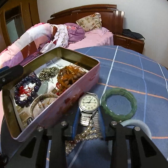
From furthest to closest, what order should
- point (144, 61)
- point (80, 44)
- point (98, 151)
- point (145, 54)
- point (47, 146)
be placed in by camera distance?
1. point (145, 54)
2. point (80, 44)
3. point (144, 61)
4. point (98, 151)
5. point (47, 146)

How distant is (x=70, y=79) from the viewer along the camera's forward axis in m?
0.12

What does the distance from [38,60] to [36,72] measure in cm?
3.5

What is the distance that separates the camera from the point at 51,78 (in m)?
0.18

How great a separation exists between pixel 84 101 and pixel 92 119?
0.03 metres

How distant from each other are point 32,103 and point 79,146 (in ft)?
0.40

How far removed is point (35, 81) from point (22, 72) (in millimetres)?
81

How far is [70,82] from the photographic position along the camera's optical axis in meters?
0.12

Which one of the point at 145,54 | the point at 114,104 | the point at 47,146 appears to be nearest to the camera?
the point at 47,146

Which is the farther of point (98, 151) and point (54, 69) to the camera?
point (54, 69)

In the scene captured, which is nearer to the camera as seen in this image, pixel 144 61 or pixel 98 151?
pixel 98 151

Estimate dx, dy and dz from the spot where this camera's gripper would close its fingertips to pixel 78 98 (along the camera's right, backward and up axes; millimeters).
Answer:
(-17, -7, 18)

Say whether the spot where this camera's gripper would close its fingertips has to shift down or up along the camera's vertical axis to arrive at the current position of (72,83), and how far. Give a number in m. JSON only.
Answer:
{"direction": "up", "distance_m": 0.045}

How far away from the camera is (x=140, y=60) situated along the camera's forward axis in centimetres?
21.1

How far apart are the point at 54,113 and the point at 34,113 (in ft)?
0.21

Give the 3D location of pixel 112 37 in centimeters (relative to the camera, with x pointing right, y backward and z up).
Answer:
(42.7, -103.2, 73.7)

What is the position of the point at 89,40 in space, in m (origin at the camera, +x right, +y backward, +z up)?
(0.060, -0.834, 0.512)

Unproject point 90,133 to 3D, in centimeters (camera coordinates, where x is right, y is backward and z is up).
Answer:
(0.9, -9.8, -7.2)

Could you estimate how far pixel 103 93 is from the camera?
0.15 metres

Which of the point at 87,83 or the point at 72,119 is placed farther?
the point at 87,83

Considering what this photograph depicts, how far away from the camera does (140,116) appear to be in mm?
105

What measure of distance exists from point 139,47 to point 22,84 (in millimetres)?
1419

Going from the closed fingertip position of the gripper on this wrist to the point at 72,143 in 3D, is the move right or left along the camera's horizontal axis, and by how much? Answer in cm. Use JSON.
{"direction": "left", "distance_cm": 2.3}

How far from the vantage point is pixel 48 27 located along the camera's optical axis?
0.61 metres

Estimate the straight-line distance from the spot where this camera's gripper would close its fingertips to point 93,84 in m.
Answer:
0.05

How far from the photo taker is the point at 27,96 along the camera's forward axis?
149 mm

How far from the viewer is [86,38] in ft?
2.89
